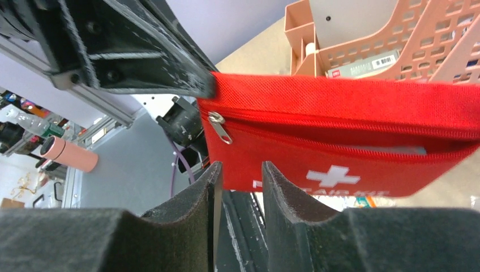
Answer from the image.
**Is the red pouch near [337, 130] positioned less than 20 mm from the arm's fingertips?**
no

